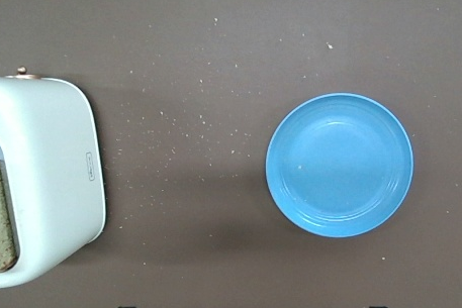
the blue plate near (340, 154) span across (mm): 198
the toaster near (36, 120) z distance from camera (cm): 40.6
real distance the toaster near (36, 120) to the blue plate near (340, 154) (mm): 365
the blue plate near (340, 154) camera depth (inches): 21.3
